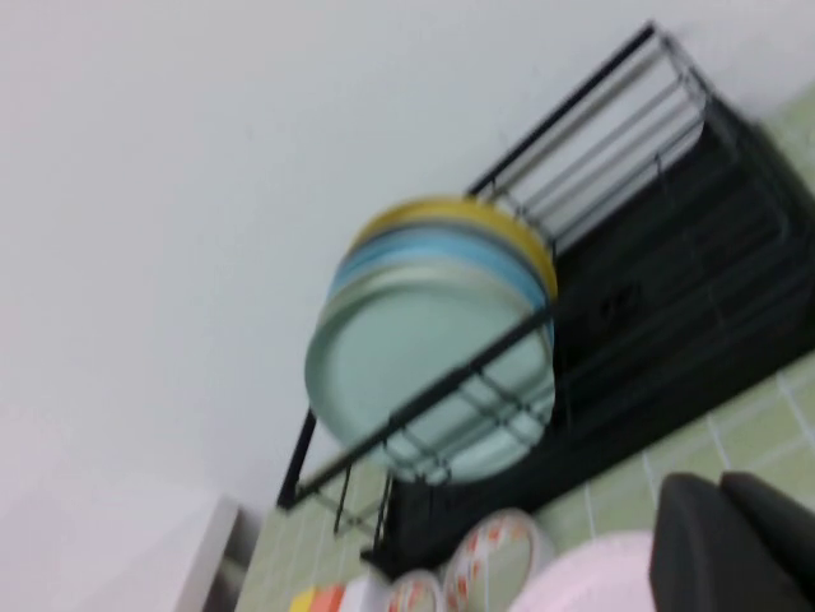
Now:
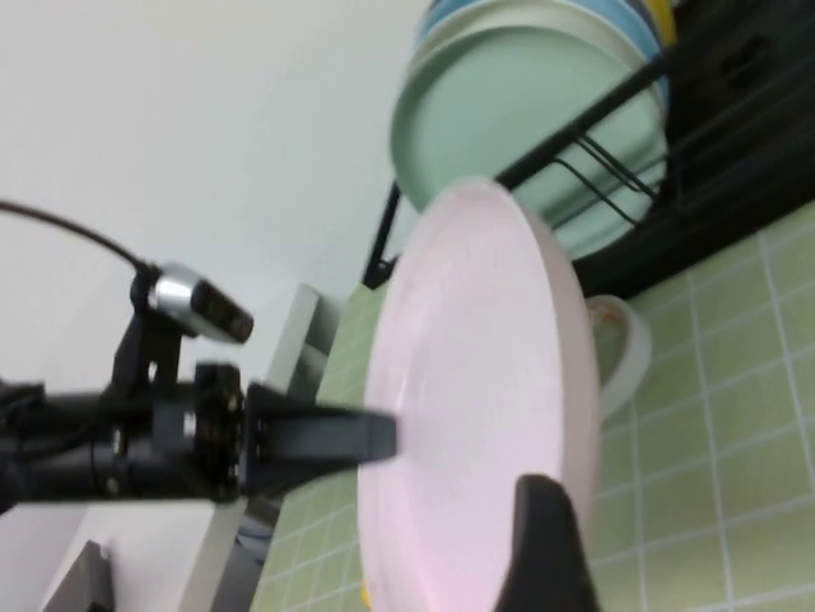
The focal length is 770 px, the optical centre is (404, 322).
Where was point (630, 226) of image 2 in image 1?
[526, 449]
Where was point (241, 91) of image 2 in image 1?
[163, 320]
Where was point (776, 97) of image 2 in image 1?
[643, 334]
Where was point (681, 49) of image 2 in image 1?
[551, 303]
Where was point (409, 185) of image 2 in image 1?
[323, 409]
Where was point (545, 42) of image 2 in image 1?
[439, 290]
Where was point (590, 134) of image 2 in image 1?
[486, 371]
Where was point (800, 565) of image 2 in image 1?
out of view
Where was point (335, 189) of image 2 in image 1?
[255, 409]
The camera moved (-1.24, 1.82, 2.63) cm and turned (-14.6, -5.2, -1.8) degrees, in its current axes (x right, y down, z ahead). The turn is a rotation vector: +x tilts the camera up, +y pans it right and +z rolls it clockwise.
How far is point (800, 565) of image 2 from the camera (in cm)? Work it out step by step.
In image 1: out of view, so can't triangulate
Depth: about 32.5 cm
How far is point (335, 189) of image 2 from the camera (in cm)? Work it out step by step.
In image 1: (255, 409)
Lens distortion: small
With the camera's turn undone = (255, 409) rotated by (14.6, 5.2, 1.8) degrees = (327, 208)
Shift in y = 208 - 189 = 19 px
Pixels from centre = 208 - 322 = -114 px
Depth = (focal length * move down - pixels from centre * move ahead) / shift = (770 * 1.82 - (-114) * 2.63) / 19 = (1401.4 - (-299.82)) / 19 = 1701.22 / 19 = 89.5 cm
